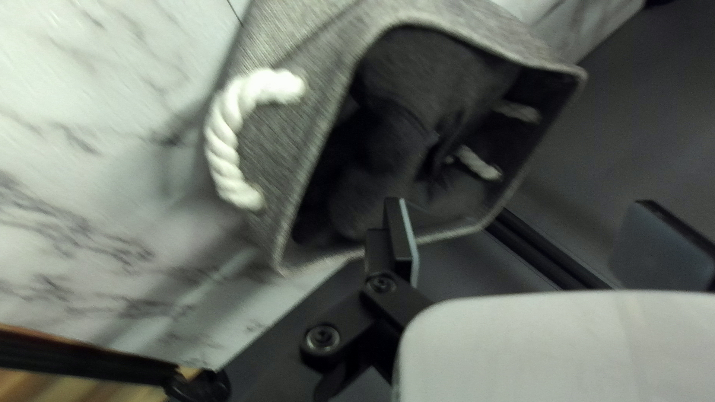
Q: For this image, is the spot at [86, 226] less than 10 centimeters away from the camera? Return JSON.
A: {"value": false}
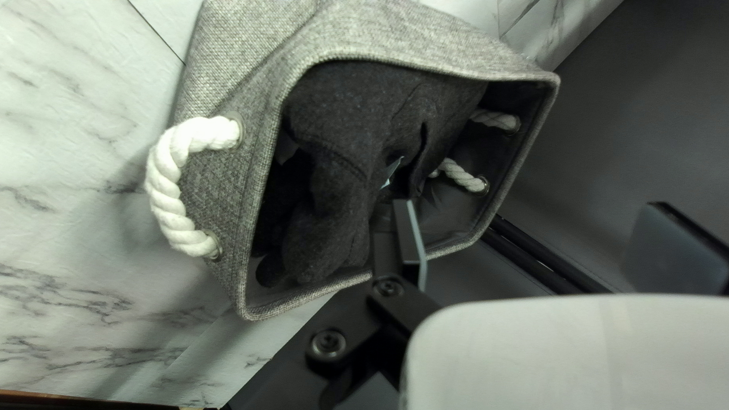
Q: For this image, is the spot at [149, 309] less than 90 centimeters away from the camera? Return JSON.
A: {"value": true}
